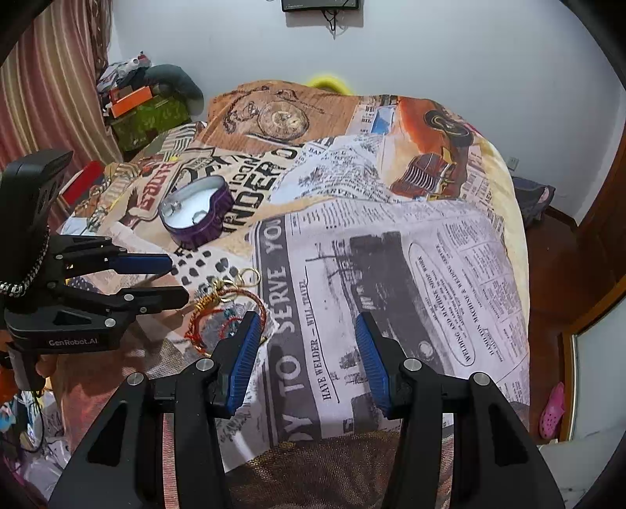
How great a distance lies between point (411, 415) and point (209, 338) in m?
0.142

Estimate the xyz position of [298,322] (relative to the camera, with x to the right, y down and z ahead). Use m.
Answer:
(-0.005, 0.045, 0.166)

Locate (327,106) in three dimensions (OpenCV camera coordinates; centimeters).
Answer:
(6.6, -44.1, 59.8)

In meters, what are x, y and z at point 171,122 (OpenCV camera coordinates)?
(-0.927, -0.948, 1.303)

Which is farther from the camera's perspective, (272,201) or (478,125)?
(478,125)

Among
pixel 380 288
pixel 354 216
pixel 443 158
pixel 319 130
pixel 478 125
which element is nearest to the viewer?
pixel 380 288

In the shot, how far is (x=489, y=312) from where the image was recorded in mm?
177

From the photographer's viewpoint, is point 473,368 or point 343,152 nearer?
point 473,368

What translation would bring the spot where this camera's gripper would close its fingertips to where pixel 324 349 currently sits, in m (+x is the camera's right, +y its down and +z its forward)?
(0.012, 0.024, 0.025)

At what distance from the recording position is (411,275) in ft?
0.691

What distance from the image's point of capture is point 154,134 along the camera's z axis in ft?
3.299

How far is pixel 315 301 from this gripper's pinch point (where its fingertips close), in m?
0.053

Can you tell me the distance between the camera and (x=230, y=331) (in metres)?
0.160

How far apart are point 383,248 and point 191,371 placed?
0.197m

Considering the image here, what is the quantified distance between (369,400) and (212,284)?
0.493 ft

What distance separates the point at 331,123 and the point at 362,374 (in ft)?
1.960

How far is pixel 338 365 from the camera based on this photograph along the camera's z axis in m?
0.146

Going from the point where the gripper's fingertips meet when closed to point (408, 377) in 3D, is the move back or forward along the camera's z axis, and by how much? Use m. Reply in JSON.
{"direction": "back", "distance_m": 0.060}

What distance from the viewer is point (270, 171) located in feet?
1.101

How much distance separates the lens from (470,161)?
412 millimetres

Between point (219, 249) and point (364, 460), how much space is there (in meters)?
0.202

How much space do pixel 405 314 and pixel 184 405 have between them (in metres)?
0.174

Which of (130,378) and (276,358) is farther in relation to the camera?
(276,358)

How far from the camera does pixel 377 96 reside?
629 mm

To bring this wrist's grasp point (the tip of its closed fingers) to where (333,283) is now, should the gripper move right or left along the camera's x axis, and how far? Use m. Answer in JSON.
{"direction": "right", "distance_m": 0.023}

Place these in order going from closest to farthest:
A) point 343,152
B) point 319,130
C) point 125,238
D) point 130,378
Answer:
point 130,378
point 125,238
point 343,152
point 319,130

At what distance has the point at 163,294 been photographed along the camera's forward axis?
0.487ft
